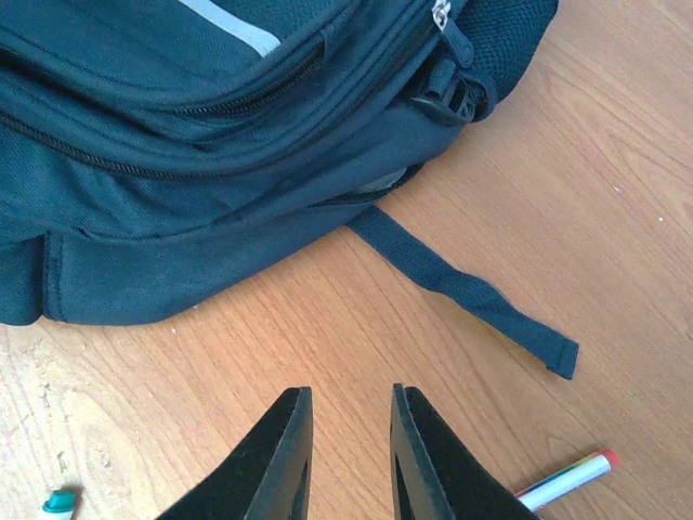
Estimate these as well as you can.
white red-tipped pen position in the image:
(563, 479)
